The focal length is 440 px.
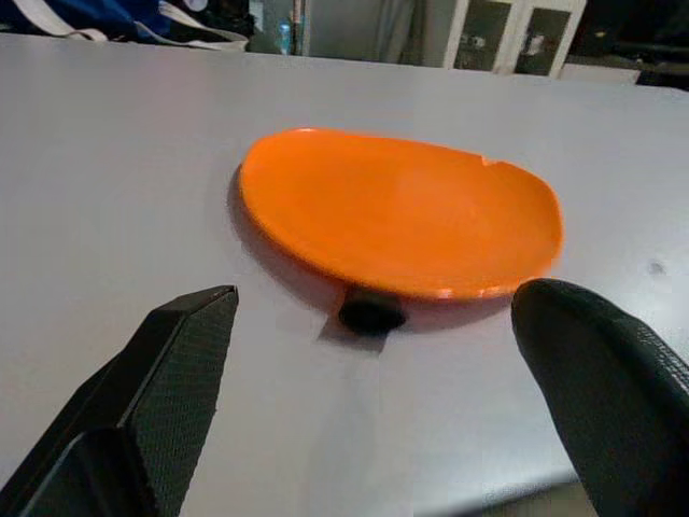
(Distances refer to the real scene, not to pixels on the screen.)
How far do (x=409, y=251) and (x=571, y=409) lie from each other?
0.591ft

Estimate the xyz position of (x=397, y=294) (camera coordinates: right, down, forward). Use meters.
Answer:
(0.024, 0.018, 0.214)

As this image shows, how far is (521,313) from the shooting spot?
0.333 feet

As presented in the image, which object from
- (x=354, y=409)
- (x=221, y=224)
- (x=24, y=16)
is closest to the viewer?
(x=354, y=409)

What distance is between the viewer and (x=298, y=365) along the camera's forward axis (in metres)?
0.178

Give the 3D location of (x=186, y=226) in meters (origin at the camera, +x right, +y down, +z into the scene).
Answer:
(-0.092, -0.018, 0.249)

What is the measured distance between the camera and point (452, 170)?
369mm

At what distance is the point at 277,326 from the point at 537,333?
4.88 inches

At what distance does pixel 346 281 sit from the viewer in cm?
21.8

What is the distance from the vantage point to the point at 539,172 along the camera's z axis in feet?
1.336

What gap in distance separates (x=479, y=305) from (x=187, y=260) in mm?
152

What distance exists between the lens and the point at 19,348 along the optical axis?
165 millimetres

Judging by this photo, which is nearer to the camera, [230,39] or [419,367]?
[419,367]

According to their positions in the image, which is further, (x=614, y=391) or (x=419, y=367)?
(x=419, y=367)

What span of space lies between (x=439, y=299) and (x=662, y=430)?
154 mm

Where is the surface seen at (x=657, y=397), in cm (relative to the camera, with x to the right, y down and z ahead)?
(4.3, 1.9, 6.1)

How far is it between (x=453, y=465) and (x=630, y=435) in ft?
0.319

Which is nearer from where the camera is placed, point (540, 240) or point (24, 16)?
point (540, 240)

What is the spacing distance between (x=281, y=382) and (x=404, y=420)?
49 millimetres

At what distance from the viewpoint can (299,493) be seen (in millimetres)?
136

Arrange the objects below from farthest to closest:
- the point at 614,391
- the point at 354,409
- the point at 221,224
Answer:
1. the point at 221,224
2. the point at 354,409
3. the point at 614,391

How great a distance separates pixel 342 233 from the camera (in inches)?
10.62

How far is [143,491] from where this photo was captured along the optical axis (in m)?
0.062
